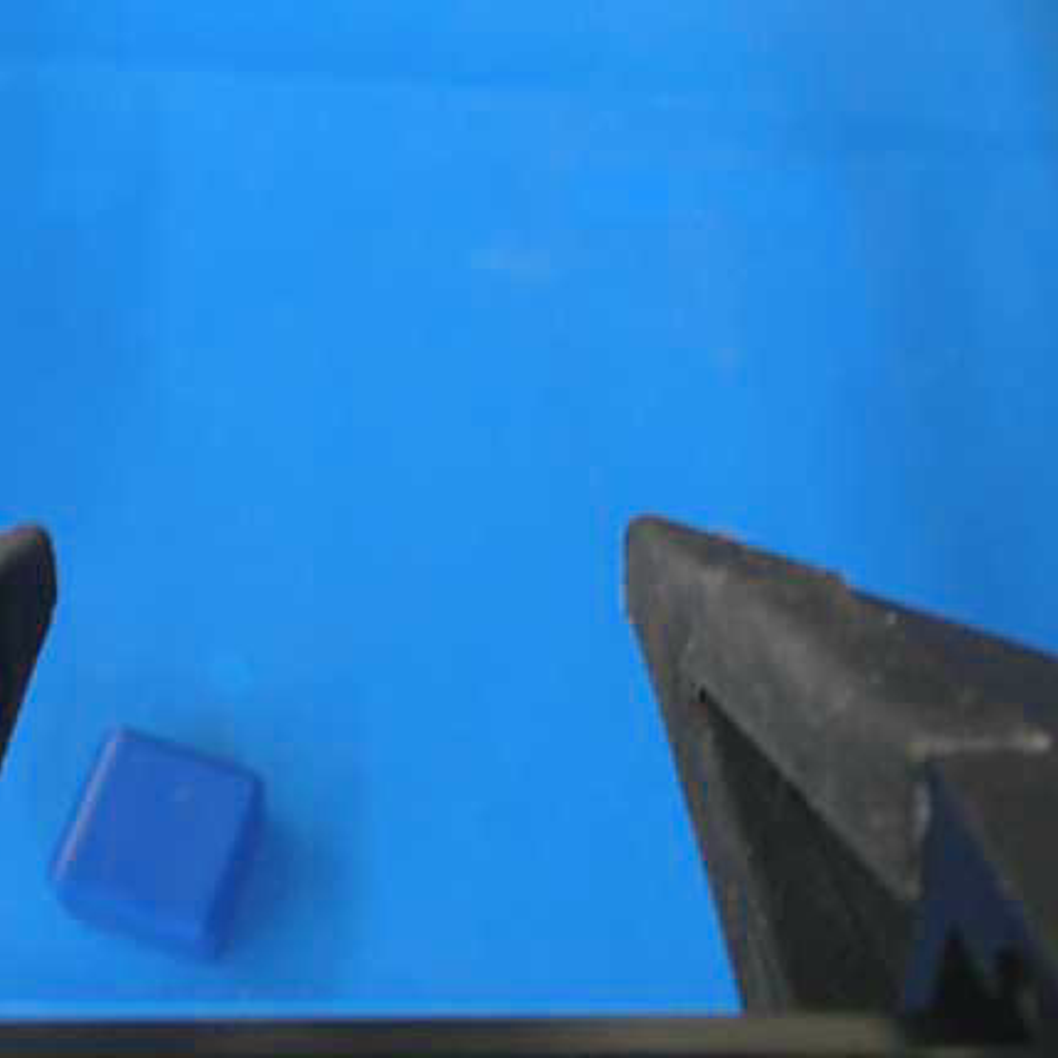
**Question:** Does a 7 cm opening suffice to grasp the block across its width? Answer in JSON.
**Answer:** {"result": true}

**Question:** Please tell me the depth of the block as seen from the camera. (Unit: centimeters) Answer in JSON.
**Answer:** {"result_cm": 37.1}

